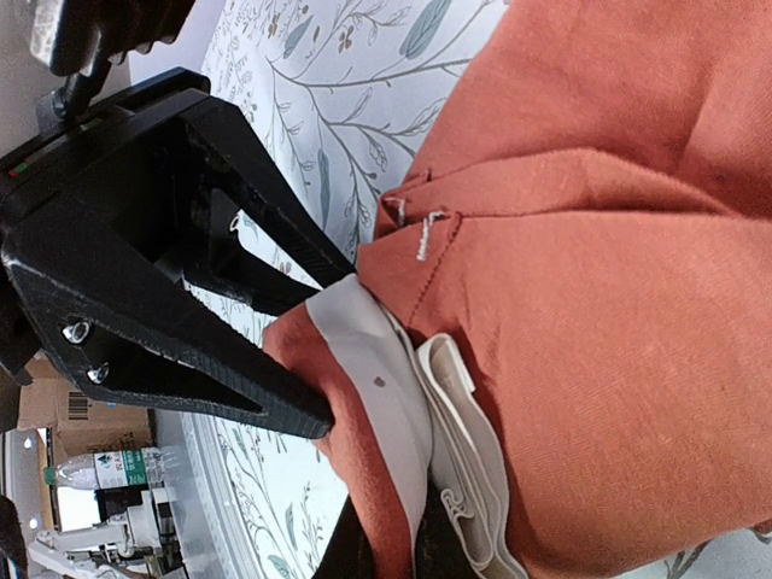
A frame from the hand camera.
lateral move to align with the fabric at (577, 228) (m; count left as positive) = -0.027
